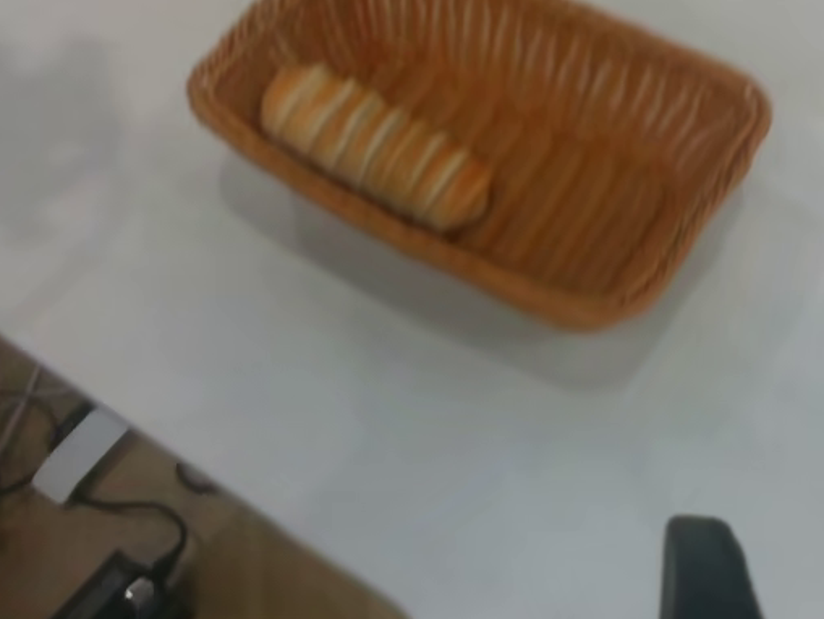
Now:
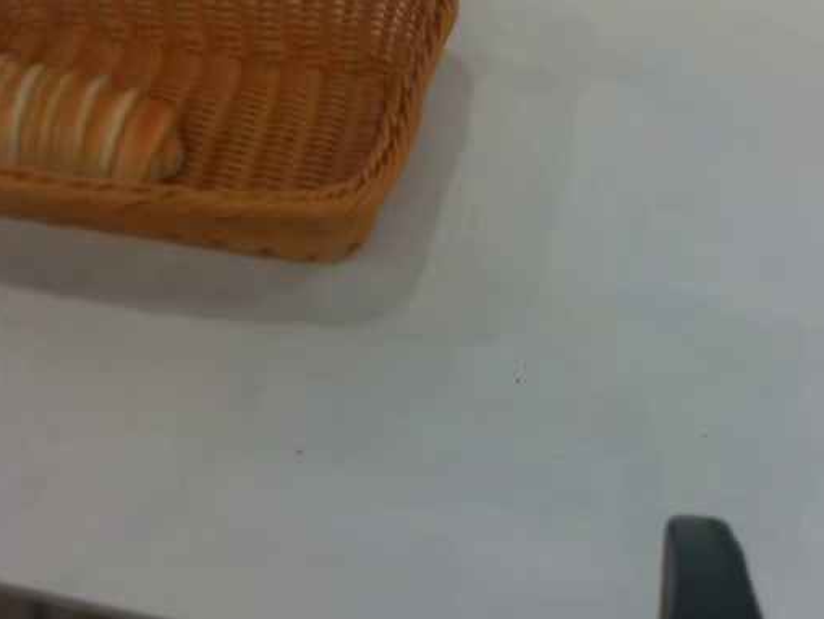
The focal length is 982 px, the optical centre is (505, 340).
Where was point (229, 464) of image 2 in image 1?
[442, 477]
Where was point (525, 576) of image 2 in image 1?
out of view
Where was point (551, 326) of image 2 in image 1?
[737, 453]
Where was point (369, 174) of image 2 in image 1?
[630, 297]
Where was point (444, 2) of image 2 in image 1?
[740, 159]
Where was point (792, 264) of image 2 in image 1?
out of view
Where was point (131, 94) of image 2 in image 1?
[463, 153]
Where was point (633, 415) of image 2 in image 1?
[782, 558]
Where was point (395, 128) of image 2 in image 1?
[663, 261]
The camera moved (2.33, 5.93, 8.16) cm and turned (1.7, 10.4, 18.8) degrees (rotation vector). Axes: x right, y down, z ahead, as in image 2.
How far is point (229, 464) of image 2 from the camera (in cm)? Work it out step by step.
In image 1: (442, 477)
Lens distortion: small
With the camera's turn undone = (442, 477) rotated by (-1.7, -10.4, -18.8) degrees = (316, 553)
Shift in y = 553 - 464 = 89 px
Pixels from centre = 553 - 340 = 213 px
Depth = (focal length * move down - pixels from centre * move ahead) / shift = (982 * 5.93 - 213 * 8.16) / 89 = (5823.26 - 1738.08) / 89 = 4085.18 / 89 = 45.9 cm
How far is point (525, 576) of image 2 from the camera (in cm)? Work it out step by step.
In image 1: out of view, so can't triangulate
Depth by eye ≈ 43.0 cm
